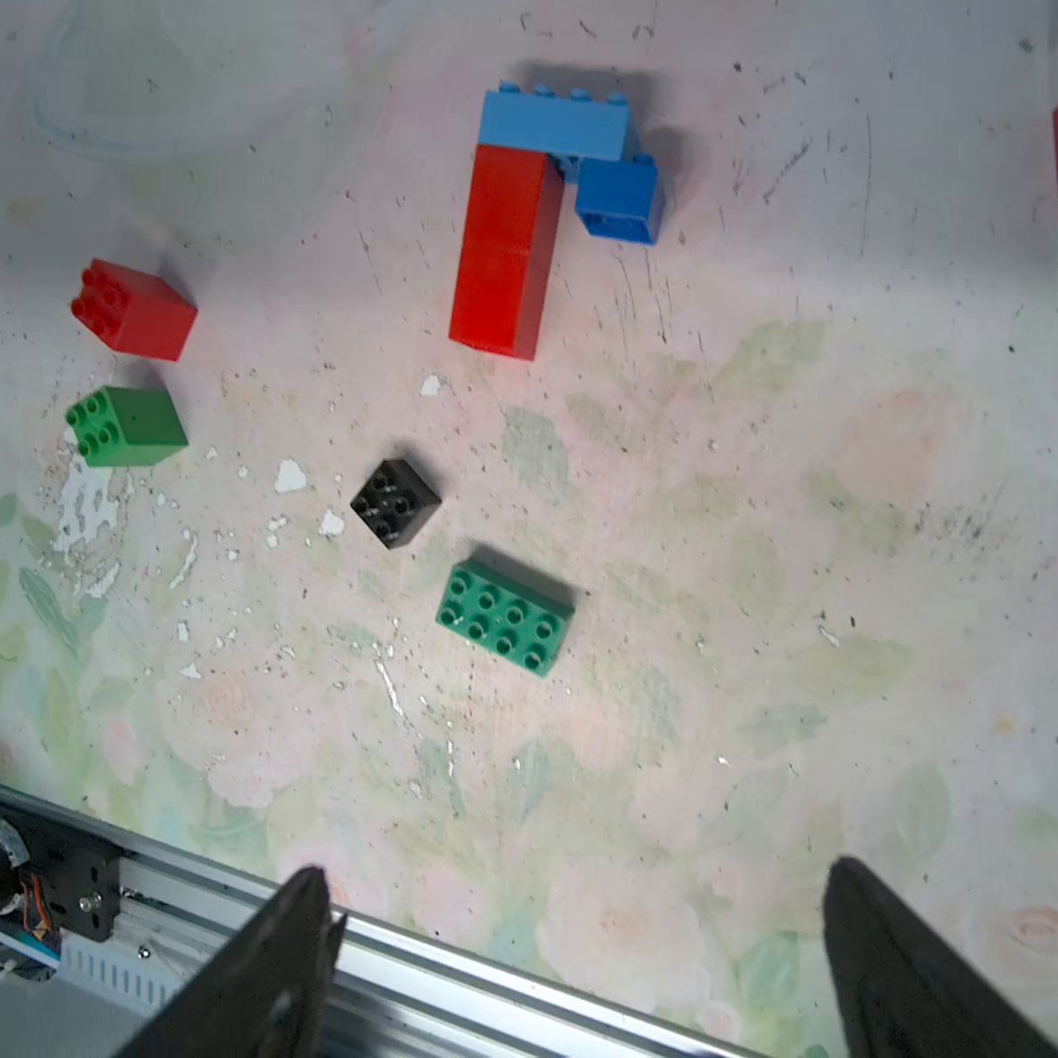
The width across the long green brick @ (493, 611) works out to 1.4 inches.
